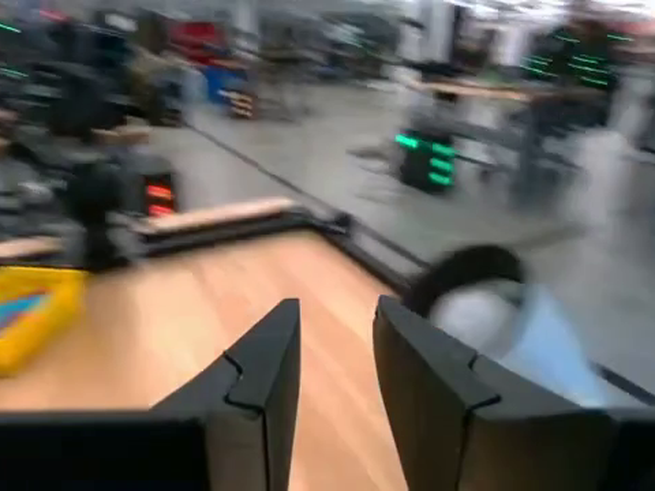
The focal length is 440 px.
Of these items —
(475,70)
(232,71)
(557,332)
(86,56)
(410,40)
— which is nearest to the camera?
(557,332)

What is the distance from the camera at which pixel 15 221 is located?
272.1 centimetres

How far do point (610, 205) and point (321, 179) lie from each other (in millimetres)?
2268

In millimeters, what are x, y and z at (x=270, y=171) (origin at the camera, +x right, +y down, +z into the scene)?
(-546, -709, 4204)

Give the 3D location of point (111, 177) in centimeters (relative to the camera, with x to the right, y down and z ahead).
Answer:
(-32.1, -10.0, 63.5)

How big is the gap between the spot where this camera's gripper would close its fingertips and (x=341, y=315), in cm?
47.0

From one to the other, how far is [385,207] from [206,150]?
7.767 feet

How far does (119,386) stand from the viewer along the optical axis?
1.458 feet

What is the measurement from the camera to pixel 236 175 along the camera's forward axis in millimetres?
3974

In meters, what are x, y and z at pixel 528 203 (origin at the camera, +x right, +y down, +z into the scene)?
(1.535, -0.320, 3.490)

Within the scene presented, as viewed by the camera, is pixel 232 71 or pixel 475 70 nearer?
pixel 475 70

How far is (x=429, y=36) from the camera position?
13.345 feet

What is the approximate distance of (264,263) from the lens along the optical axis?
2.298 feet

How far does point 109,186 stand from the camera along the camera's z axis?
63.5 centimetres

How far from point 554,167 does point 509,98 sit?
810 mm

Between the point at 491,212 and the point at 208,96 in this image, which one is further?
the point at 208,96

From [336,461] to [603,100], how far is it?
4209 mm

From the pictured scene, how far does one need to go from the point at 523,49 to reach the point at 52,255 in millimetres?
3383

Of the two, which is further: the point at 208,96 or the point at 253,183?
the point at 208,96

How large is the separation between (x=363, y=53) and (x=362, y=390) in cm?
608.5

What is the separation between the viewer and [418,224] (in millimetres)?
3108

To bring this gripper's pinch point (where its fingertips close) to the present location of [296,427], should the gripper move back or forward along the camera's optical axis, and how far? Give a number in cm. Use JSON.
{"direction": "forward", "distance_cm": 29.7}

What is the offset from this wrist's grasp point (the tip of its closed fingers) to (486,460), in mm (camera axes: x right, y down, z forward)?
(16, 9, -54)

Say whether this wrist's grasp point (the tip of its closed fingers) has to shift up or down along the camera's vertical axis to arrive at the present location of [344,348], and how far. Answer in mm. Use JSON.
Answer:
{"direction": "down", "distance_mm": 100}

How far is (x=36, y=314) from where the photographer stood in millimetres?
465

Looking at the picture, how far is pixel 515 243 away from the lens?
112.38 inches

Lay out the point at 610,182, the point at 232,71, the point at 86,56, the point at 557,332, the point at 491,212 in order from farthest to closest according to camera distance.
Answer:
the point at 232,71 → the point at 610,182 → the point at 491,212 → the point at 86,56 → the point at 557,332
